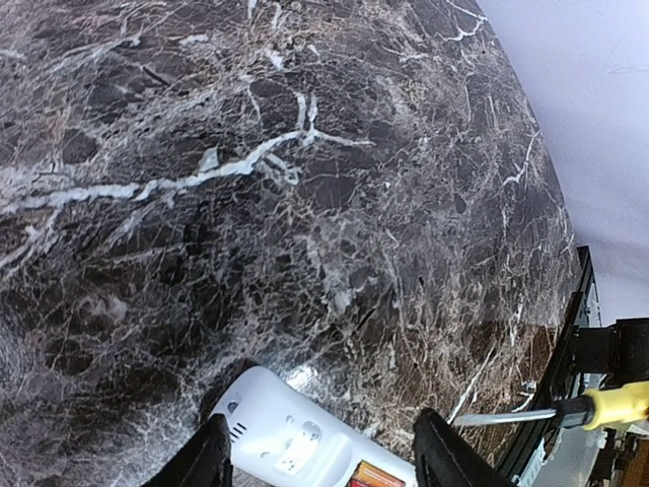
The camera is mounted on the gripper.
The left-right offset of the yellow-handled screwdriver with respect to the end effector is 115 millimetres right.
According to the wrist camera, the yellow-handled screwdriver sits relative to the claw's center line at 19 millimetres down.
